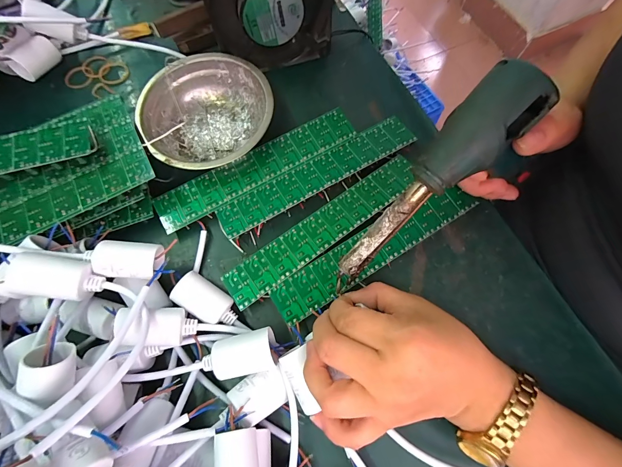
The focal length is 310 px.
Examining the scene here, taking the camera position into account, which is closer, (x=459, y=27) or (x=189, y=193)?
(x=189, y=193)

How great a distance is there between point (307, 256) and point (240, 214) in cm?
7.4

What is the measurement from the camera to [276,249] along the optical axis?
0.267m

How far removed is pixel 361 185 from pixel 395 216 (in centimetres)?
8.3

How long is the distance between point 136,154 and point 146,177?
0.028m

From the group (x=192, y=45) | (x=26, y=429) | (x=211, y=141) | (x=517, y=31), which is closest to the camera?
(x=26, y=429)

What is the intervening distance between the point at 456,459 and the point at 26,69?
534 millimetres

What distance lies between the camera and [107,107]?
28.5 cm

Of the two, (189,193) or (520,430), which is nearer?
(520,430)

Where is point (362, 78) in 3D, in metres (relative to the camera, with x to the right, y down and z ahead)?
(0.059, -0.176, 0.348)

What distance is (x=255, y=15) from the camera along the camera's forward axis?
29.1 cm

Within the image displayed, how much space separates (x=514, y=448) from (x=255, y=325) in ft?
0.642

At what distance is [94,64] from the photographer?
1.191 ft

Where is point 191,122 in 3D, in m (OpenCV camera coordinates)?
(-0.129, -0.120, 0.329)

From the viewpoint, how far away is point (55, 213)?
0.243m

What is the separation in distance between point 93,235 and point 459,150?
0.996ft

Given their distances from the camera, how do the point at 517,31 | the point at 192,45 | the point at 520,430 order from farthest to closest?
the point at 517,31 > the point at 192,45 > the point at 520,430

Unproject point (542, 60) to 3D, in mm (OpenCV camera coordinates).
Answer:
(1039, -777, 1375)

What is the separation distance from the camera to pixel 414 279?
0.893 feet

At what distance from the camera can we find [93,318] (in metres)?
0.234

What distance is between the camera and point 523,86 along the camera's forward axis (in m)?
0.181

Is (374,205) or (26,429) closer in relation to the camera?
(26,429)

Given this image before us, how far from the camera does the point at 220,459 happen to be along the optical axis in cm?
19.6
